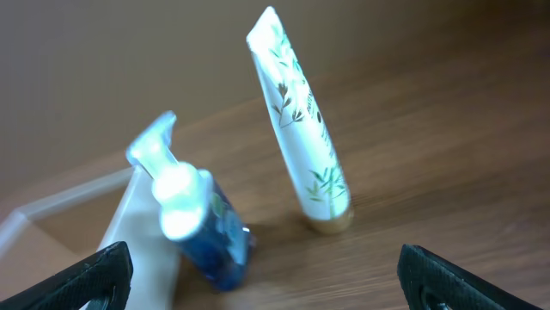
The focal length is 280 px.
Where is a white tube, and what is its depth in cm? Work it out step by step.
Position in the image: (302, 134)
Opposite edges: (274, 129), (320, 113)
Apparent size = sqrt((320 - 274)^2 + (129 - 113)^2) = 49 px
True size: about 3.7 cm
Distance = focal length * true size / apparent size = 280 * 3.7 / 49 = 21.1 cm
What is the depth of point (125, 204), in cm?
27.8
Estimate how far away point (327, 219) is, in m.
0.27
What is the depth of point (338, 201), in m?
0.26
